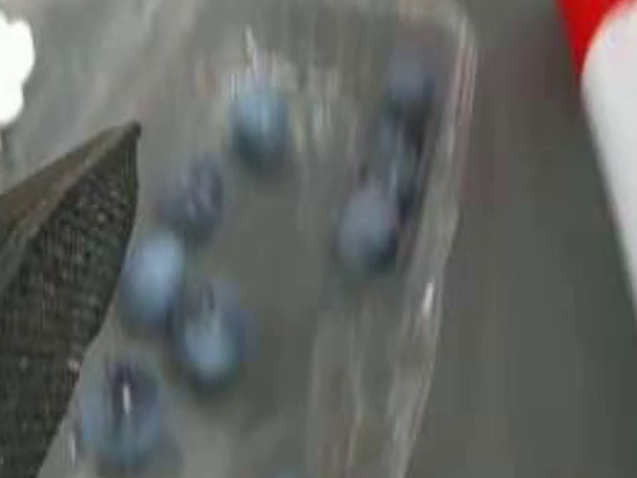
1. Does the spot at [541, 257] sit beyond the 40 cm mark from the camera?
Nope.
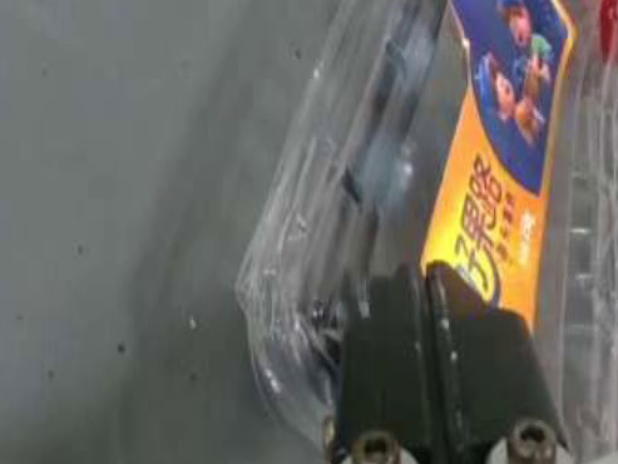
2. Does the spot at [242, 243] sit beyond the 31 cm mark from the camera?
Nope.
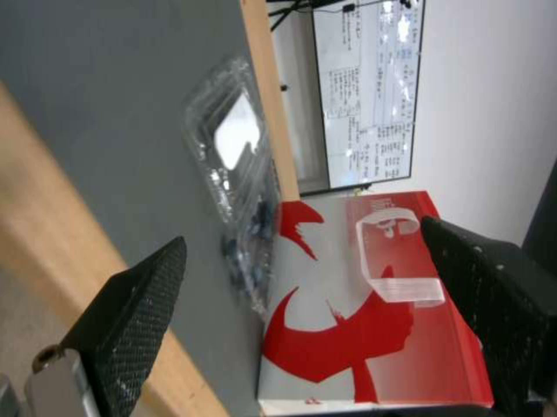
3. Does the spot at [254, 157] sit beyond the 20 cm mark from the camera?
Yep.
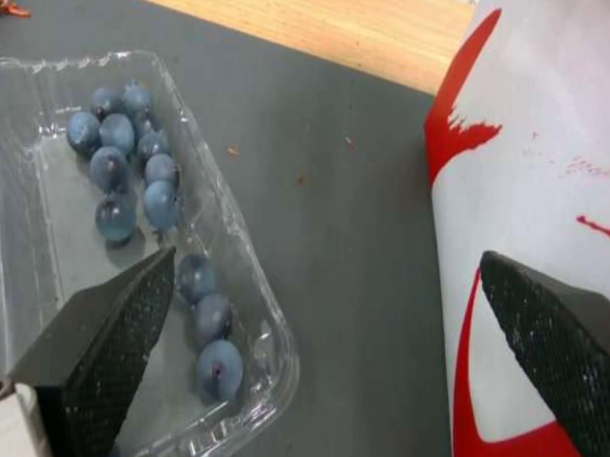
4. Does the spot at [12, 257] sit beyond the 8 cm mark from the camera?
Yep.
